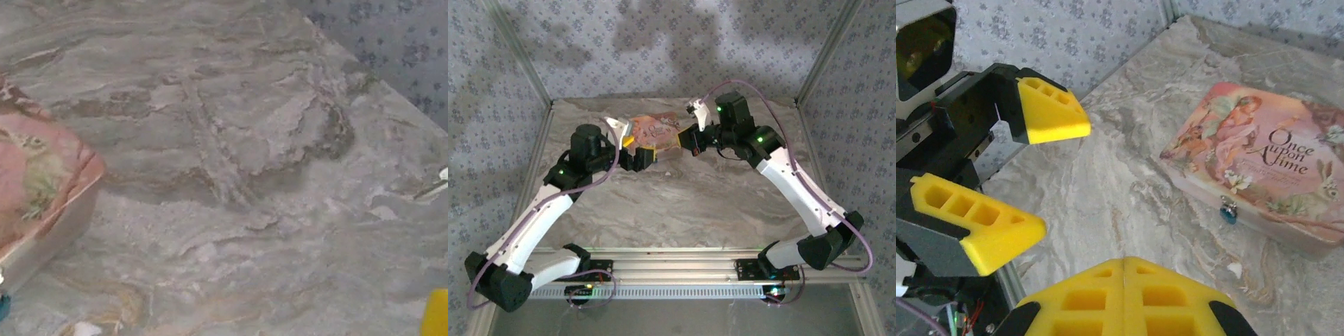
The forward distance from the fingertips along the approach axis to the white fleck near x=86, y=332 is 19.8 cm.
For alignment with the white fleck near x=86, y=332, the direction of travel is left.
